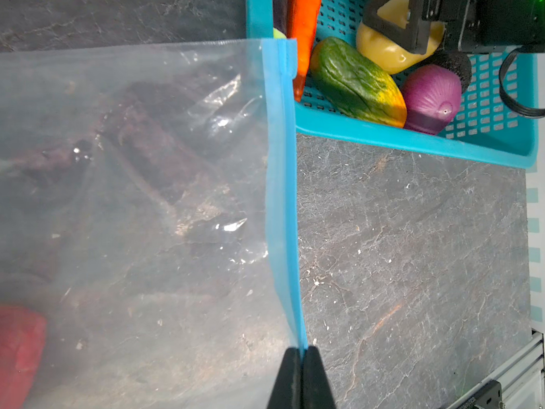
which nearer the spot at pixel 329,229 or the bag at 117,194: bag at 117,194
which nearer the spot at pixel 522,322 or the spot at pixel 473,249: spot at pixel 473,249
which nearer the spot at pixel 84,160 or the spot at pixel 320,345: spot at pixel 84,160
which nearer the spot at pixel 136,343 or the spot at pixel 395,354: spot at pixel 136,343
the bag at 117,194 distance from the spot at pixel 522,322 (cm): 69.1
